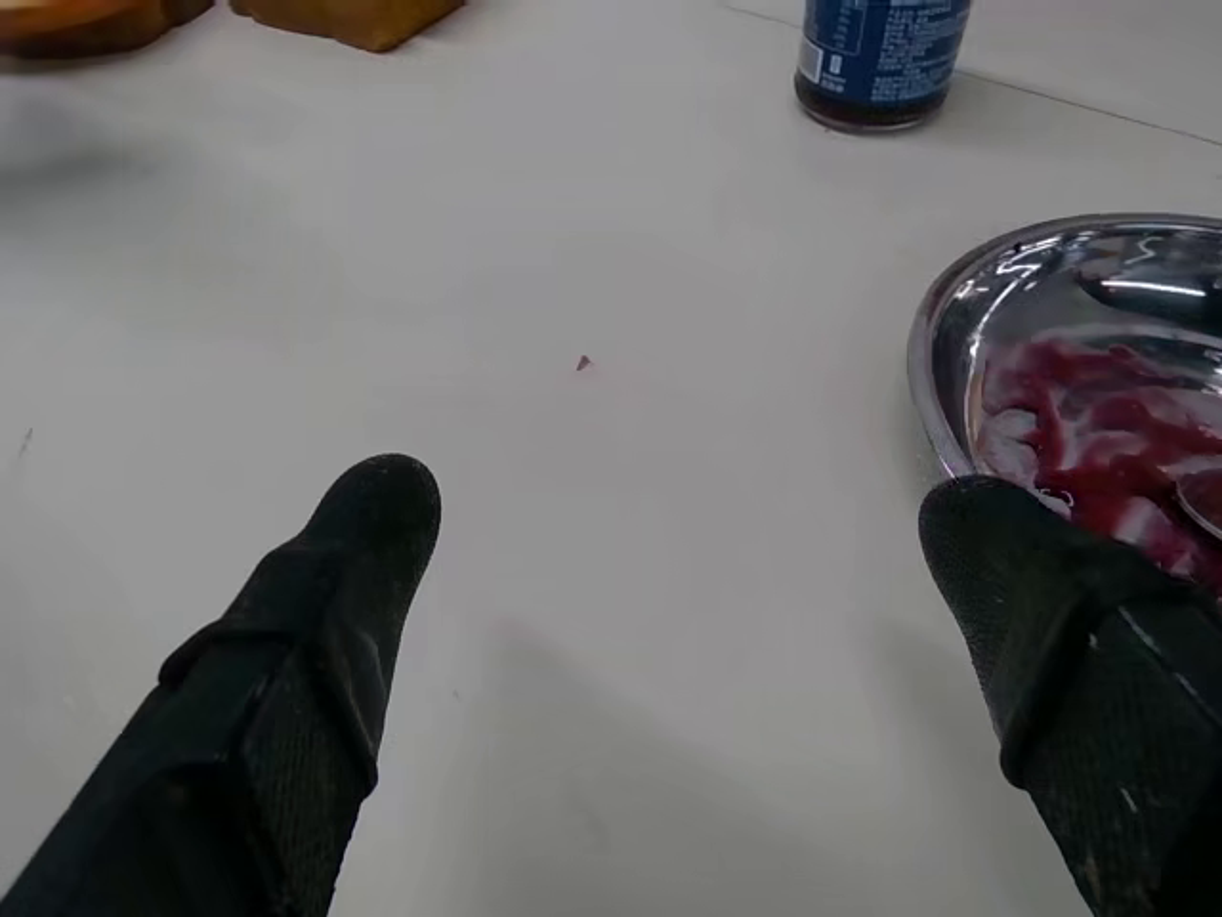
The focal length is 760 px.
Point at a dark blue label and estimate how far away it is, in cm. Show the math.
Location: (871, 52)
Edges: (802, 53), (955, 53)
Size in pixels = 955 − 802 = 153 px
True size ≈ 5.2 cm
Distance from the camera = focal length × true size ÷ size in pixels = 760 × 5.2 ÷ 153 = 25.8 cm
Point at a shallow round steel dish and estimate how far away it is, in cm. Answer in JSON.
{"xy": [1131, 281], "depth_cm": 20.2}
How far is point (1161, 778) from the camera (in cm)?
6.0
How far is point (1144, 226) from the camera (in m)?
0.20
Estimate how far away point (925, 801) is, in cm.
13.1
